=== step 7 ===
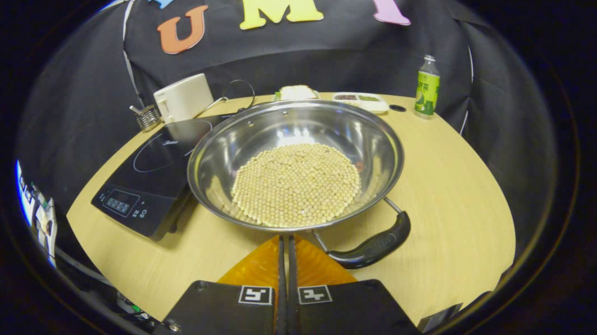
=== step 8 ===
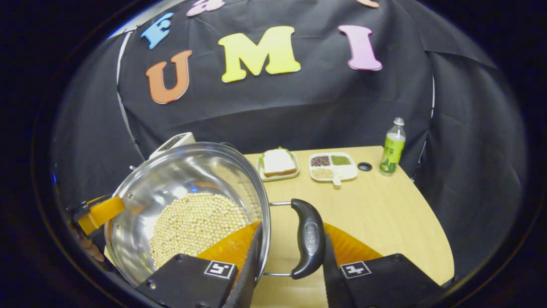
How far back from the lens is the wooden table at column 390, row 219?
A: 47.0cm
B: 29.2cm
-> B
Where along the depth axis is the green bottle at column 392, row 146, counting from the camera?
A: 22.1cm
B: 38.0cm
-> B
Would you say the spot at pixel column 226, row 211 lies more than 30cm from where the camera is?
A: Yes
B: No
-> B
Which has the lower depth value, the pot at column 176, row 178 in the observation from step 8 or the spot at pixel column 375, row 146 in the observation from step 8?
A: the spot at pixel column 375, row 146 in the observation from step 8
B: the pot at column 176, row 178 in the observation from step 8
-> B
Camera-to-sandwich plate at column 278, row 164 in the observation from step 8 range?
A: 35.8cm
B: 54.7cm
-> B
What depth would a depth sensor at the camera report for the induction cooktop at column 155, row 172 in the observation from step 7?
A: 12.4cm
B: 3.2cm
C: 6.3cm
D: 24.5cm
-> D
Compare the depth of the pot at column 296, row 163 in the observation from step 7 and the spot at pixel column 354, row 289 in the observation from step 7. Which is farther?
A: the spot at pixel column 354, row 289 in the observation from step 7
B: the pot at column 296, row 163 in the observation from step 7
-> B
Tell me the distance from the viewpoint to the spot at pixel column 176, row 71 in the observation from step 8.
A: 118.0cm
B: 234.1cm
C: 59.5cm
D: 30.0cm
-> C
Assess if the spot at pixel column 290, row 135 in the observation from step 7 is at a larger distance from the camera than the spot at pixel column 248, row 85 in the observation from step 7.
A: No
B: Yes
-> A
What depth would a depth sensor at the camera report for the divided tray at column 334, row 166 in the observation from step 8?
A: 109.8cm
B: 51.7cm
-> B
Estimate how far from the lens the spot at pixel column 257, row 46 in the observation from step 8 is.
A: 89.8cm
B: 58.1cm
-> B
